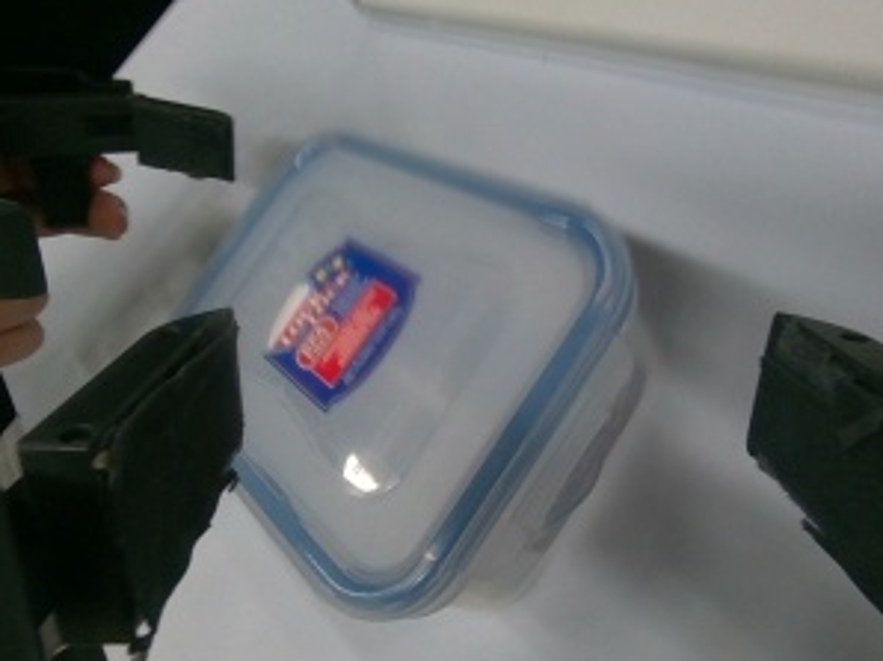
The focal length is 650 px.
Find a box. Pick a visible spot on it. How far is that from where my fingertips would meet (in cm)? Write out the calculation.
Where the fingertips would meet: pixel (482, 354), depth ~ 11.2 cm
Box: pixel (428, 374), depth ~ 13.2 cm
Forward = object depth - fingertip depth = 13.2 - 11.2 = 2.0 cm
Right of the fingertips ~ -1.0 cm
Down from the fingertips ~ 0.5 cm
Straight-line distance = sqrt(forward**2 + right**2 + down**2) = sqrt(2.0**2 + (-1.0)**2 + 0.5**2) = 2.3 cm
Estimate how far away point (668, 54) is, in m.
0.190
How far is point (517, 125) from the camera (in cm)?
22.3
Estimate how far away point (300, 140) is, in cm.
29.2
